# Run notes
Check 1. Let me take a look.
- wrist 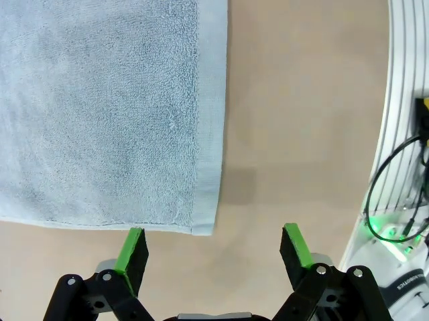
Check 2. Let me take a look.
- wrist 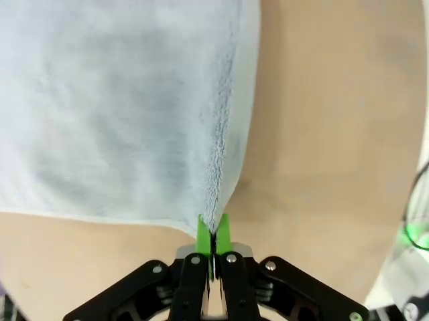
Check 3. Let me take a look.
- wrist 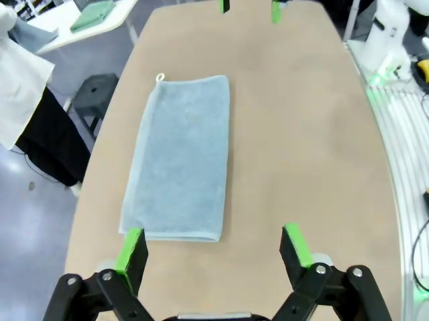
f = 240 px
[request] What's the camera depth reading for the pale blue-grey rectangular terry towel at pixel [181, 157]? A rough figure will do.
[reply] 17 in
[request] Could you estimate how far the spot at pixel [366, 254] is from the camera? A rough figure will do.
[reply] 13 in
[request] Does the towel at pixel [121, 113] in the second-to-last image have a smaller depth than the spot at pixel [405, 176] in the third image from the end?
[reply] yep
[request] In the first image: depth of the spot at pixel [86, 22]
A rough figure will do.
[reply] 5 in
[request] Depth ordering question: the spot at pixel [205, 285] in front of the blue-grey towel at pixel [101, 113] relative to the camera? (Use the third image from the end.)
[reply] nope
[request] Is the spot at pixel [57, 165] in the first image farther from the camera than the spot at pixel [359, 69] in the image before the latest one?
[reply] yep
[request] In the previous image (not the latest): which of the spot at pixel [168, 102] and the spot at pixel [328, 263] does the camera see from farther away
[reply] the spot at pixel [328, 263]
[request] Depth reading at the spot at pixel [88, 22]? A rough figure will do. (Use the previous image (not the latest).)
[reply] 6 in
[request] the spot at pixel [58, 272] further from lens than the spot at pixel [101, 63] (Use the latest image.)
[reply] nope
